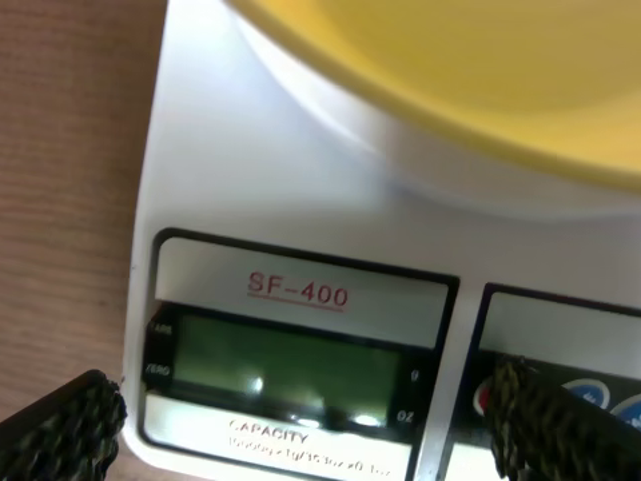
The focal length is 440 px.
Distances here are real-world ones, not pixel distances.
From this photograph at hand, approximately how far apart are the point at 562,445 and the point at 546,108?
0.180 ft

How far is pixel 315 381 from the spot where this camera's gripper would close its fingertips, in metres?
0.006

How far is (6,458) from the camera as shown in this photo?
0.060 m

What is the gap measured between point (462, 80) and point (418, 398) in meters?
0.068

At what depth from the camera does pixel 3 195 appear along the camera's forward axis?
11.9cm

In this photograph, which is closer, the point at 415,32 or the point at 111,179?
the point at 415,32

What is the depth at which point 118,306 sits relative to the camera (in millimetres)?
119

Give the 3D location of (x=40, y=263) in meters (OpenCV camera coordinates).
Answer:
(-0.080, 0.007, 0.120)

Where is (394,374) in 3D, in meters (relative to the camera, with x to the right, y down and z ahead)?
(0.017, 0.030, 0.099)

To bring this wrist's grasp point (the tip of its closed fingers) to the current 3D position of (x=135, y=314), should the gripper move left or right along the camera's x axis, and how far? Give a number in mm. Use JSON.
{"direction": "left", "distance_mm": 39}

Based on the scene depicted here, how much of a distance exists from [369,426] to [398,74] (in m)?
0.077

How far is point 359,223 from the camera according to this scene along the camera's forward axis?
0.309 feet

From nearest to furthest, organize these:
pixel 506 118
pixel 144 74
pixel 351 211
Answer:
pixel 506 118
pixel 351 211
pixel 144 74

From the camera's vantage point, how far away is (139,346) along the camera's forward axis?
10.1cm

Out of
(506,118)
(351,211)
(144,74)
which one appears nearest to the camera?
(506,118)

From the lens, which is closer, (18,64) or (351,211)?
(351,211)

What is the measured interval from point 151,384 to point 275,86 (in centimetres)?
7.5

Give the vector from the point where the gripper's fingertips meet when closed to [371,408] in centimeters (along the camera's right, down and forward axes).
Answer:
(1.6, 0.5, 0.6)

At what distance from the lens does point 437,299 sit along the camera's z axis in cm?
9.6

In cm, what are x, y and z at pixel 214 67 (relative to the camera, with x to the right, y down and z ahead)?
(-2.3, -3.8, 9.4)

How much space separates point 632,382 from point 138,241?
0.114 meters

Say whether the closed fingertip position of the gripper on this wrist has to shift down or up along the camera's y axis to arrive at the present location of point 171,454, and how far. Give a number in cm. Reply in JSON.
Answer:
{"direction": "down", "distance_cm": 1.9}

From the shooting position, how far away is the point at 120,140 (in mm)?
117

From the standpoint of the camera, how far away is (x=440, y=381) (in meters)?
0.099

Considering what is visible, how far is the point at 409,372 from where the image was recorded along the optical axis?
0.099 m

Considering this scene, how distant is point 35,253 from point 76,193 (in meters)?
0.021

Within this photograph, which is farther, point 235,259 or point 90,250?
point 90,250
